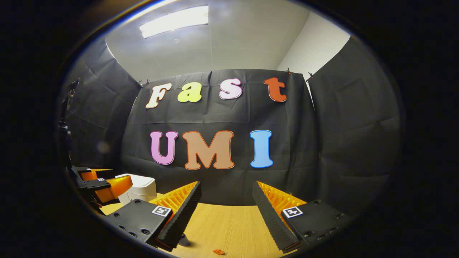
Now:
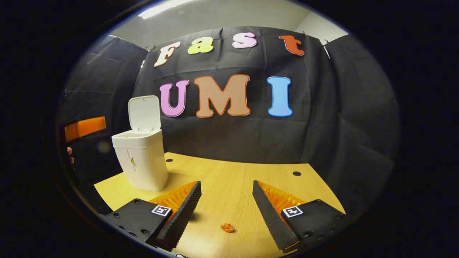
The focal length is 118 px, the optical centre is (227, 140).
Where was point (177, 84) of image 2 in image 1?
[166, 134]
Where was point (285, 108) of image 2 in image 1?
[266, 160]
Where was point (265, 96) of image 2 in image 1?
[247, 150]
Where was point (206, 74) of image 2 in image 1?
[194, 128]
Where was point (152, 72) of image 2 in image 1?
[144, 113]
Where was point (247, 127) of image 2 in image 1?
[231, 177]
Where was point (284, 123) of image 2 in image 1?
[266, 173]
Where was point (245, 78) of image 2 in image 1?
[229, 134]
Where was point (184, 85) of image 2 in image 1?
[173, 137]
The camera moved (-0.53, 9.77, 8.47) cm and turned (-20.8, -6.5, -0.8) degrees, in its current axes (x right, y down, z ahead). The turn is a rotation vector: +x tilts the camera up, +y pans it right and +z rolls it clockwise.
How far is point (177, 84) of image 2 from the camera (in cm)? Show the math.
In image 1: (166, 134)
Lens distortion: too large to triangulate
Estimated depth ≈ 71.8 cm
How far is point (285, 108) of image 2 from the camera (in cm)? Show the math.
In image 1: (266, 160)
Lens distortion: too large to triangulate
Estimated depth ≈ 62.2 cm
